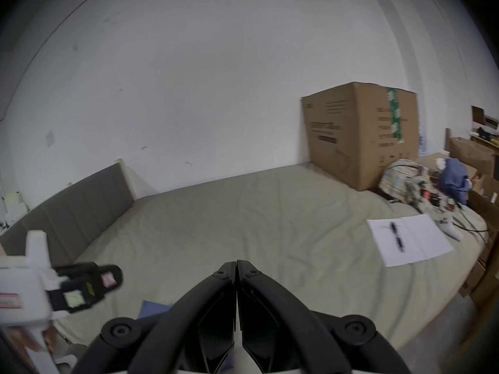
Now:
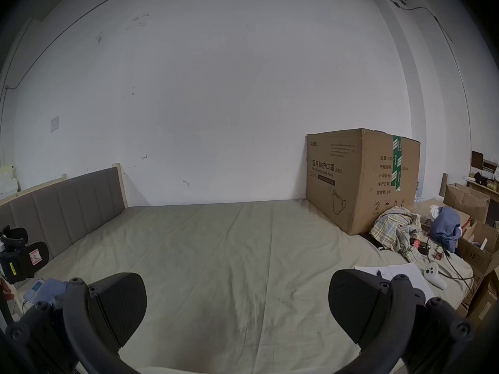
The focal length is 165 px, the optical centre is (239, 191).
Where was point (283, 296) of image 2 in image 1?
[299, 255]
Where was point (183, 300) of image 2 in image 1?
[202, 272]
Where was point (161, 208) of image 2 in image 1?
[169, 193]
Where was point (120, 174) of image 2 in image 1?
[124, 169]
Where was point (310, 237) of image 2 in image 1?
[319, 196]
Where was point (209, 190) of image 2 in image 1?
[213, 167]
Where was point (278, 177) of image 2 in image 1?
[279, 144]
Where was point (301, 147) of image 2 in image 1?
[298, 111]
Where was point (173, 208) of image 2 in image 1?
[181, 191]
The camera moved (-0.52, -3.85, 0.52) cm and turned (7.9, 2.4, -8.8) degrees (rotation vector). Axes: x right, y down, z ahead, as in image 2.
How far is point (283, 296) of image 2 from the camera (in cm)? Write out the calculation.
Same point in image 1: (299, 255)
Lens distortion: too large to triangulate
Depth: about 39.3 cm
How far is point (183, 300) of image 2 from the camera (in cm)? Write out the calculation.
Same point in image 1: (202, 272)
Lens distortion: too large to triangulate
Depth: about 38.8 cm
